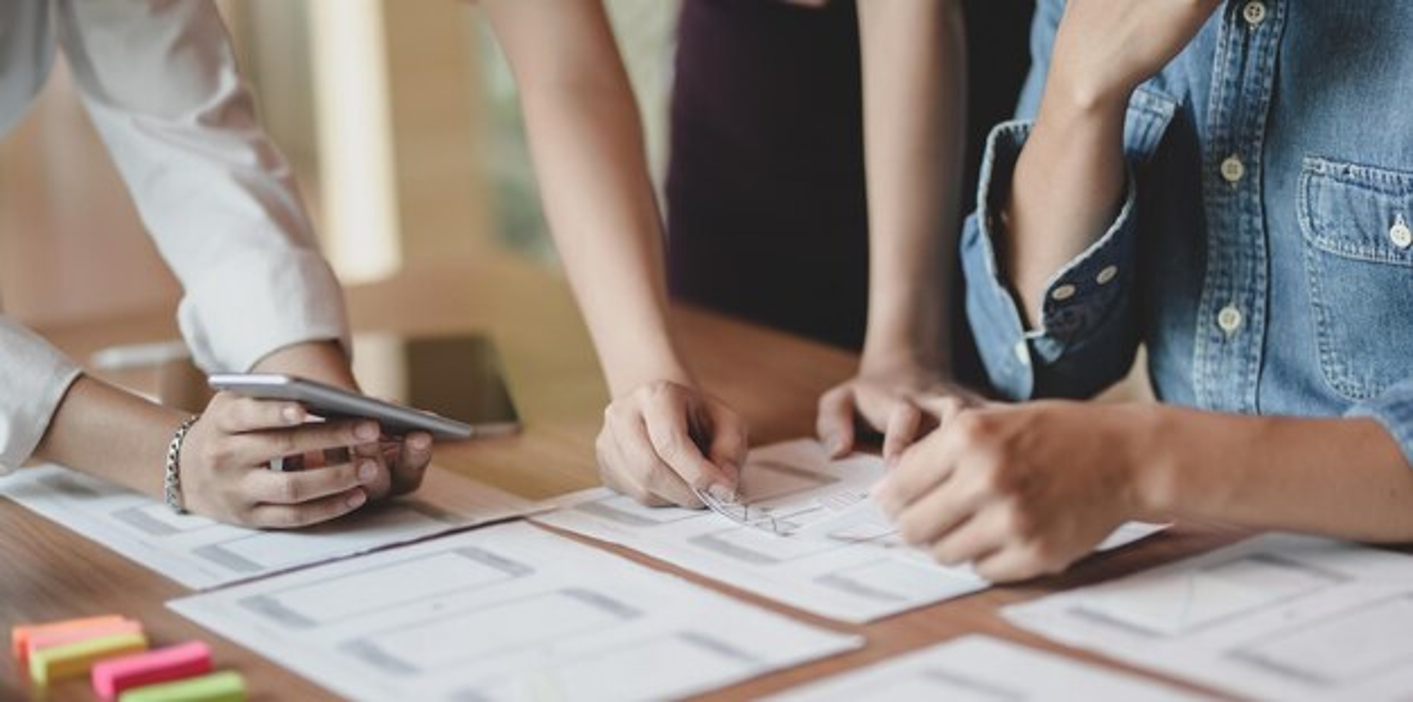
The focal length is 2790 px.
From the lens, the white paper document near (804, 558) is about 1.3 metres away.
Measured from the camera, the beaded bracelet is 1.4 metres away.
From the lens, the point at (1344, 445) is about 1.3 metres away.
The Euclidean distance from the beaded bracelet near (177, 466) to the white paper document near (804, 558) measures 0.3 metres.
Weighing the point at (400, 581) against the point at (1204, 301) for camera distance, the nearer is the point at (400, 581).
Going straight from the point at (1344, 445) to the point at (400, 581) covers 0.4 metres.
